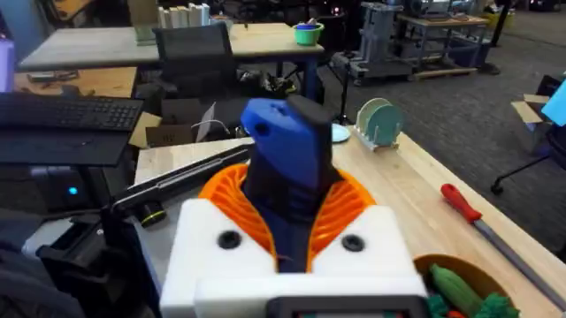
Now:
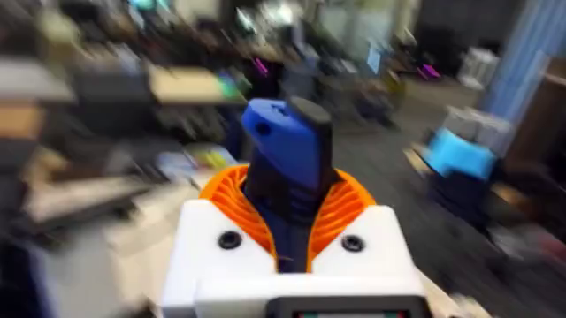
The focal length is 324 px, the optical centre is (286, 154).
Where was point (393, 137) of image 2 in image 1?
[491, 81]
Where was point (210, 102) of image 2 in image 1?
[283, 52]
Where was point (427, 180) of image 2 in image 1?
[537, 133]
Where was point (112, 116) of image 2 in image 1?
[194, 72]
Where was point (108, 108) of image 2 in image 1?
[189, 65]
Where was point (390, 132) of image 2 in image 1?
[487, 76]
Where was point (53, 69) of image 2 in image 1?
[140, 30]
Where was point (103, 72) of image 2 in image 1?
[183, 29]
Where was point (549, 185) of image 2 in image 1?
out of view
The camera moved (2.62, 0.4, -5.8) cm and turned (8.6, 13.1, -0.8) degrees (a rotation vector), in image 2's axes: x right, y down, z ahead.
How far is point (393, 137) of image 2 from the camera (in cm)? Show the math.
In image 1: (491, 81)
Lens distortion: small
Without the rotation = (491, 81) rotated by (-8.6, -13.1, 0.8) degrees = (397, 138)
Parallax in x = 397 - 393 = 4 px, too small to triangulate
Depth by eye ≈ 484.1 cm
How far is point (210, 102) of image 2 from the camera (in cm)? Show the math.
In image 1: (283, 52)
Lens distortion: small
Without the rotation = (283, 52) rotated by (-8.6, -13.1, 0.8) degrees = (210, 101)
Parallax in y = 101 - 102 = -1 px, too small to triangulate
Depth by eye ≈ 242.6 cm
